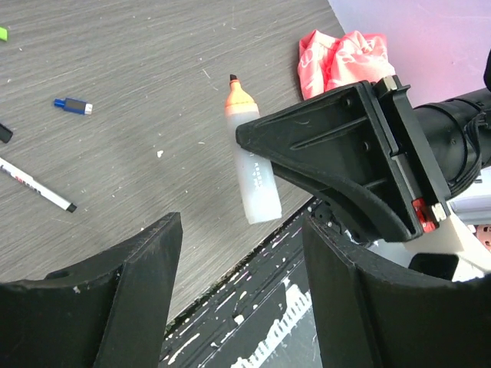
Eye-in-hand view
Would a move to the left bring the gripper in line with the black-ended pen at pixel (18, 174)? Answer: yep
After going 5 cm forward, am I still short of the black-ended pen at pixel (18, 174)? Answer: yep
